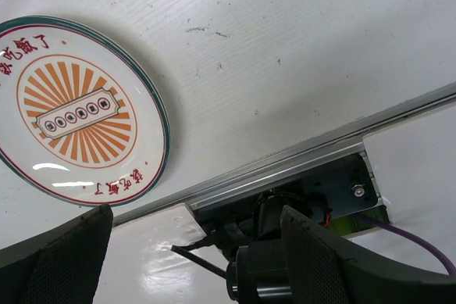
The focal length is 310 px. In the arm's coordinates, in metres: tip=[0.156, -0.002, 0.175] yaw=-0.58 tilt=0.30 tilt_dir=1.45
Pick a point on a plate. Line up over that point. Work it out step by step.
Plate: at (69, 111)
Where the gripper would land: (226, 93)
Gap right in the picture ~ -0.157 m
Gap up in the picture ~ -0.024 m
Picture right, in the arm's axes = (cos(yaw), sin(yaw)) = (cos(-0.58), sin(-0.58)) = (0.836, -0.548)
Picture up, in the arm's axes = (-sin(yaw), cos(yaw)) = (0.548, 0.836)
Move = gap right * picture right + gap up * picture up = -0.157 * (0.836, -0.548) + (-0.024) * (0.548, 0.836) = (-0.144, 0.066) m
Target = tip + move = (0.156, -0.002) + (-0.144, 0.066) = (0.012, 0.064) m
Distance to move = sqrt((-0.144)**2 + 0.066**2) = 0.158 m
Lined up already (within 0.02 m)? 0.158 >= 0.02, so no
